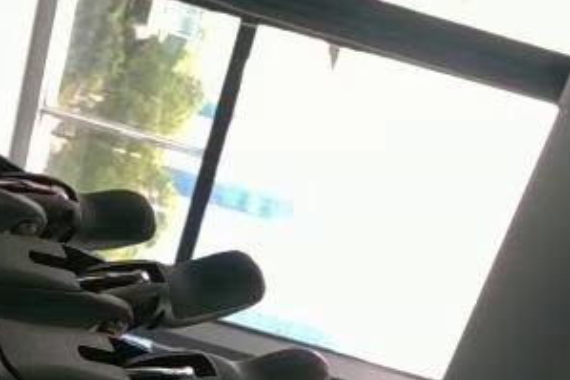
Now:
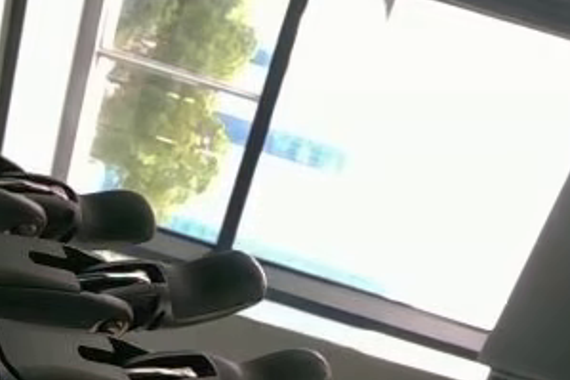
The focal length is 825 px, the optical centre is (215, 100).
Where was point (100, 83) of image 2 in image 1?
[45, 139]
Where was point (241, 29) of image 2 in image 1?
[188, 81]
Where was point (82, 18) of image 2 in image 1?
[26, 74]
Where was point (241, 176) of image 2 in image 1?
[188, 226]
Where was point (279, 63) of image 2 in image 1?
[222, 117]
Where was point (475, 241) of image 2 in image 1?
[422, 291]
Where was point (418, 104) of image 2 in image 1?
[362, 155]
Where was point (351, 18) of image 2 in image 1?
[294, 72]
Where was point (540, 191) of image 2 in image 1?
[484, 239]
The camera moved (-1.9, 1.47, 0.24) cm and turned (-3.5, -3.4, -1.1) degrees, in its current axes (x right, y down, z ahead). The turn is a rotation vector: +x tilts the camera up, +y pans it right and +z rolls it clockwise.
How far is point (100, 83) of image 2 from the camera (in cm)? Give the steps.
Match in image 1: (45, 139)
Lens distortion: small
With the camera's turn undone = (45, 139) rotated by (3.5, 3.4, 1.1) degrees = (95, 86)
Shift in x = 95 - 100 = -5 px, too small to triangulate
Estimated depth ≈ 260.6 cm
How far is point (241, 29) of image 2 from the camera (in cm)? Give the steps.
Match in image 1: (188, 81)
Lens distortion: small
With the camera's turn undone = (188, 81) rotated by (3.5, 3.4, 1.1) degrees = (238, 30)
Shift in x = 238 - 241 = -3 px, too small to triangulate
Estimated depth ≈ 243.1 cm
